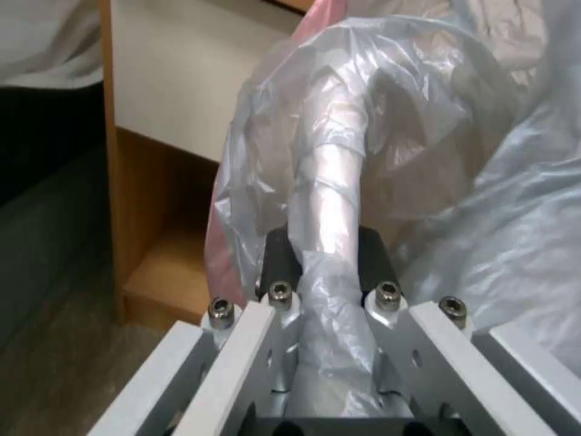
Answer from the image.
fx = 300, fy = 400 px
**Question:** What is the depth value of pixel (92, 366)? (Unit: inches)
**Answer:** approx. 17.8 inches

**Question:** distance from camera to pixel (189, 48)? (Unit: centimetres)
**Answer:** approx. 31.5 centimetres

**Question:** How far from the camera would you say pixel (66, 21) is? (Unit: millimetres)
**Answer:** approx. 340 millimetres

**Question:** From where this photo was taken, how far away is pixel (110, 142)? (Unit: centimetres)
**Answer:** approx. 37.4 centimetres

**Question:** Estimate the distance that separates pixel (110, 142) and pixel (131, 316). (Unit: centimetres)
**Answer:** approx. 24.2 centimetres

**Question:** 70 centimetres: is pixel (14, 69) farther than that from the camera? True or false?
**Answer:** false

